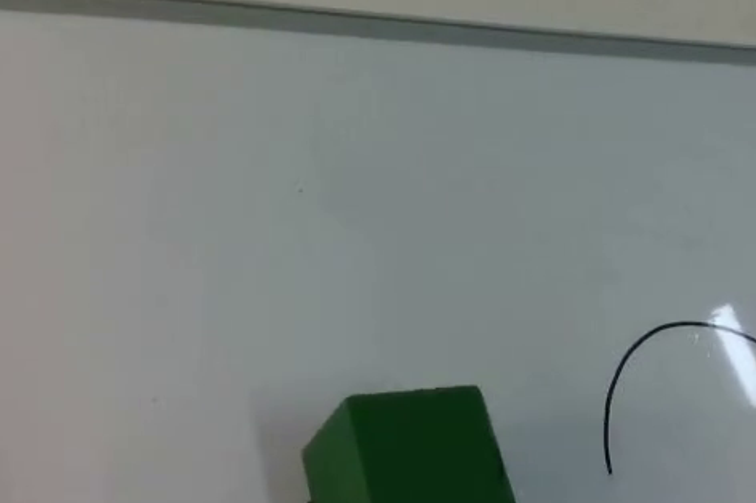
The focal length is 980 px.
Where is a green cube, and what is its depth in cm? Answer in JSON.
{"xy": [412, 486], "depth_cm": 30.3}
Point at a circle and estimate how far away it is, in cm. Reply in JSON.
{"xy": [705, 479], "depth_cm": 42.3}
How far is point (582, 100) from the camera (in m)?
0.527
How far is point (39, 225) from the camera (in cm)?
35.9
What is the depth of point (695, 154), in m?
0.543
